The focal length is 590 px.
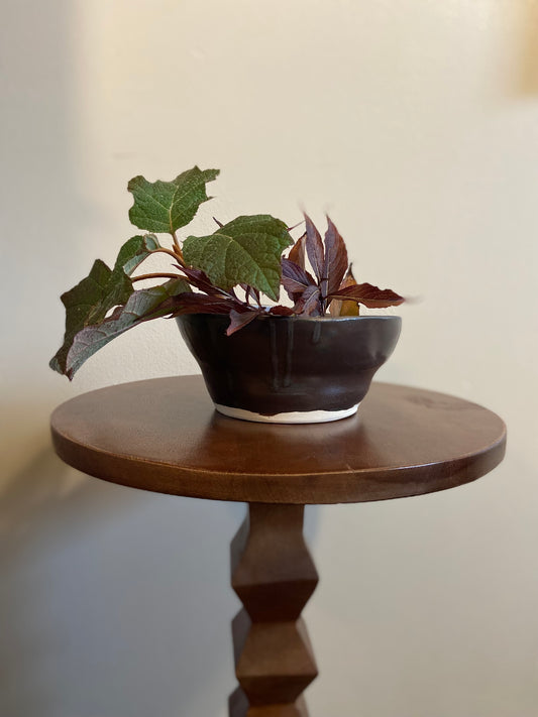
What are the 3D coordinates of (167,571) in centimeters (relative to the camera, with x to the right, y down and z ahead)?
(-17, 36, 101)

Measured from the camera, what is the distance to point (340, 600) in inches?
41.5

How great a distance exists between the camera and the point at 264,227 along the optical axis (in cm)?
47

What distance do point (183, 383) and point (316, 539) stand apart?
42cm

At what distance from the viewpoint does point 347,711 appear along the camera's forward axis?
1085mm

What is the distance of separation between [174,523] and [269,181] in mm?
592

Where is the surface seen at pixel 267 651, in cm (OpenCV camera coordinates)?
(0, 31, 62)

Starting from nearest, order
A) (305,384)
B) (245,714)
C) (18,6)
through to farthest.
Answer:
(305,384)
(245,714)
(18,6)

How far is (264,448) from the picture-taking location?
1.60ft

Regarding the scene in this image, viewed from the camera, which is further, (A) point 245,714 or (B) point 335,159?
(B) point 335,159

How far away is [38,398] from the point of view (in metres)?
0.94

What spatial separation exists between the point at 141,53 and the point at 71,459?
26.9 inches

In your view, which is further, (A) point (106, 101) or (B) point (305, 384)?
(A) point (106, 101)

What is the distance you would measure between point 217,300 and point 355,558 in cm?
68

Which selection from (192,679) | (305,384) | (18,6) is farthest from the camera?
(192,679)

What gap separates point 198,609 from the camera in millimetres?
1025

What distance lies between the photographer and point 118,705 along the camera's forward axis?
3.36 feet

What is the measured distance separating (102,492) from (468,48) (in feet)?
3.06

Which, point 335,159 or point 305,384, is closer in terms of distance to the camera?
point 305,384

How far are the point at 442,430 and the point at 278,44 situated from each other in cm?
68

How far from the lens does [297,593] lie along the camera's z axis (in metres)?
0.62

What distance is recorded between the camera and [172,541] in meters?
1.00

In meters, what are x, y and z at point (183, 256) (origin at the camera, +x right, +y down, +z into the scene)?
(-0.07, -0.09, 0.49)
